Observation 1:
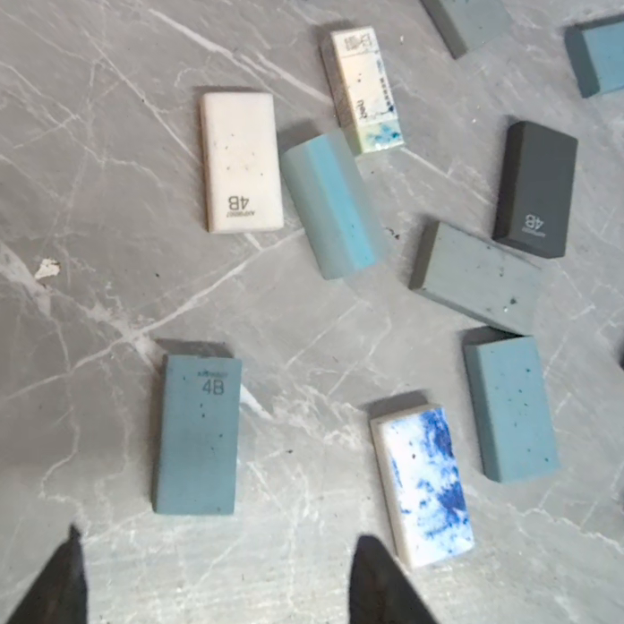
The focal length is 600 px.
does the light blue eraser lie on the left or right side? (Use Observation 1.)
right
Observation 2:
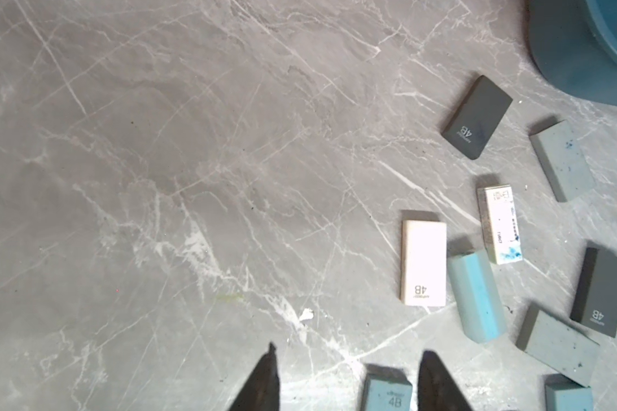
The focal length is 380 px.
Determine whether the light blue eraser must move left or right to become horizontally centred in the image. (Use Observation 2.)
left
